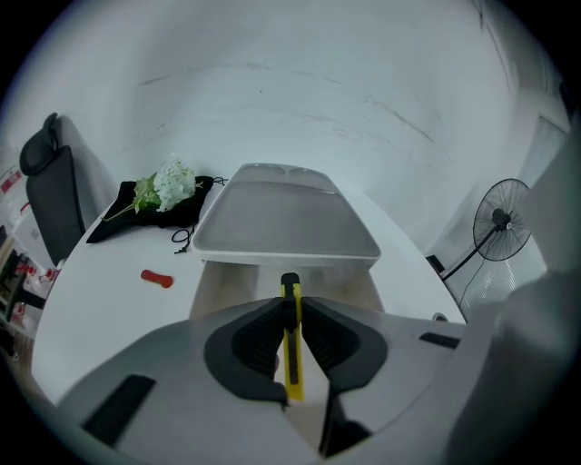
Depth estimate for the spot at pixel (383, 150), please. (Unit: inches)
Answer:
I'd estimate 15.3 inches.
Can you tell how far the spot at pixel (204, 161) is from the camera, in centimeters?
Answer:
Estimated at 32.2 centimeters.
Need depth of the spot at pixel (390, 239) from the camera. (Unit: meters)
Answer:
Roughly 0.315 meters from the viewpoint.
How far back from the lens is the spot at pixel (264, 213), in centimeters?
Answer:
That's 15.9 centimeters.
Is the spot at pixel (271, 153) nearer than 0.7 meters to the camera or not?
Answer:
Yes.
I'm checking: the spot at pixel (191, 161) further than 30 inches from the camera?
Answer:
No.
